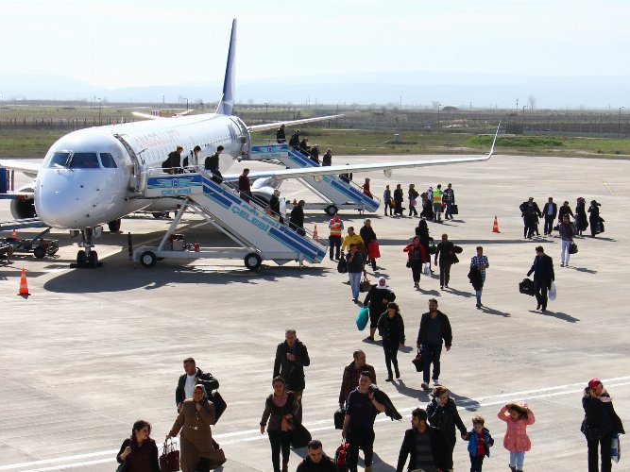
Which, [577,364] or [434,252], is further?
[434,252]

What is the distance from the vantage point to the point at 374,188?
6786 cm

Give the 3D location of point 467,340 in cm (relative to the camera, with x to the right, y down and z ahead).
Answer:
(318, 218, 2454)

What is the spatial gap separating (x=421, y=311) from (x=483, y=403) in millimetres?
8806

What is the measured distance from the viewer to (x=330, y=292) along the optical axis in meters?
30.5

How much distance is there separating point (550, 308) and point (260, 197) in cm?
1572

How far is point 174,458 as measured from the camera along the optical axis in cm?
1426

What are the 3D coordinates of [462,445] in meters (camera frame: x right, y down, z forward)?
(2.14, 3.04, 17.10)

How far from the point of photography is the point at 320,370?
21562 millimetres

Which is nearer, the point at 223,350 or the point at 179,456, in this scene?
the point at 179,456

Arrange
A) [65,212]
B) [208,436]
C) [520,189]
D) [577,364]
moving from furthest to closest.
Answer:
1. [520,189]
2. [65,212]
3. [577,364]
4. [208,436]

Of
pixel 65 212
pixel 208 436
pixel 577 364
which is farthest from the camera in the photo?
pixel 65 212

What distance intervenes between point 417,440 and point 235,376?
778 centimetres

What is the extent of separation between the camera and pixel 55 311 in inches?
1078

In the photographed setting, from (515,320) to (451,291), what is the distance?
4.28 m

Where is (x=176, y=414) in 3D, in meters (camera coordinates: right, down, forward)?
(-2.17, 2.80, 18.42)

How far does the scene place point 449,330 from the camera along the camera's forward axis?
20.0 m

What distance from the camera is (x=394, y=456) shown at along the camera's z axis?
16306 mm

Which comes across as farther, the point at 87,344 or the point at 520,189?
the point at 520,189

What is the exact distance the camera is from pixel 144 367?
21.6m

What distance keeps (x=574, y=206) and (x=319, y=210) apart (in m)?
12.2

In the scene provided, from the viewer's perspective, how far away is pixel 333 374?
21280mm

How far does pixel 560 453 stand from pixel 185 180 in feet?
67.4
